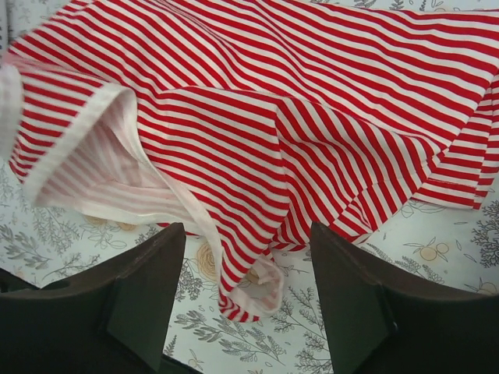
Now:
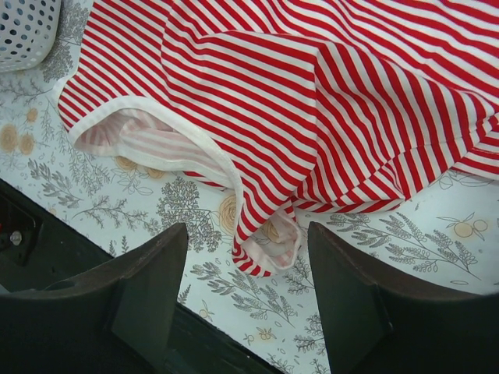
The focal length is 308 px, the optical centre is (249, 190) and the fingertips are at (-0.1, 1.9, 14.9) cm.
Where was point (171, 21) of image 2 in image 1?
[128, 76]
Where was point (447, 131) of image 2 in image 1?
[402, 168]
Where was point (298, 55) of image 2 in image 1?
[258, 112]
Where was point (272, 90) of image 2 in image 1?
[238, 144]
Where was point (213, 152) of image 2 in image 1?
[187, 201]
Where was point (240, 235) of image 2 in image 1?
[224, 286]
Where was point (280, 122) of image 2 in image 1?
[249, 174]
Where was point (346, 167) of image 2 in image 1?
[315, 209]
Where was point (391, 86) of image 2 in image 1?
[348, 134]
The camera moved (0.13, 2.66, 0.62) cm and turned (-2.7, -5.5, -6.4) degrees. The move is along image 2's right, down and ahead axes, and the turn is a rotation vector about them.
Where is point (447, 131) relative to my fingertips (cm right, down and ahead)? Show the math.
Same point in image 1: (402, 168)
Lens distortion: small
Corrected for the turn = (402, 168) rotated by (2.7, 5.5, 6.4) degrees = (444, 172)
Disparity in y = 172 − 131 = 41 px
Pixels from centre = 172 − 190 = -18 px
Depth = (focal length × move down − pixels from centre × move ahead) ÷ disparity = (308 × 2.66 − (-18) × 0.62) ÷ 41 = (819.28 − (-11.16)) ÷ 41 = 830.44 ÷ 41 = 20.3 cm
Right of the camera = (x − centre x) × depth ÷ focal length = (447 − 249) × 20.3 ÷ 308 = 13.1 cm
Down from the camera = (y − centre y) × depth ÷ focal length = (131 − 190) × 20.3 ÷ 308 = -3.9 cm
From the fingertips = (right, down, depth) − fingertips = (13.1, -3.9, 20.3) − (-0.1, 1.9, 14.9) = (13.2, -5.8, 5.4) cm
Is that point where the fingertips would close? no
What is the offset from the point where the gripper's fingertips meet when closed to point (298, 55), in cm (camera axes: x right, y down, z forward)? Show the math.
Same point in image 1: (258, 112)
Lens distortion: small
Corrected for the turn = (258, 112) rotated by (2.7, 5.5, 6.4) degrees = (298, 99)
Disparity in y = 99 − 55 = 44 px
Pixels from centre = 99 − 190 = -91 px
Depth = (focal length × move down − pixels from centre × move ahead) ÷ disparity = (308 × 2.66 − (-91) × 0.62) ÷ 44 = (819.28 − (-56.42)) ÷ 44 = 875.7 ÷ 44 = 19.9 cm
Right of the camera = (x − centre x) × depth ÷ focal length = (298 − 249) × 19.9 ÷ 308 = 3.2 cm
Down from the camera = (y − centre y) × depth ÷ focal length = (55 − 190) × 19.9 ÷ 308 = -8.7 cm
From the fingertips = (right, down, depth) − fingertips = (3.2, -8.7, 19.9) − (-0.1, 1.9, 14.9) = (3.3, -10.6, 5.0) cm
Is that point where the fingertips would close? no
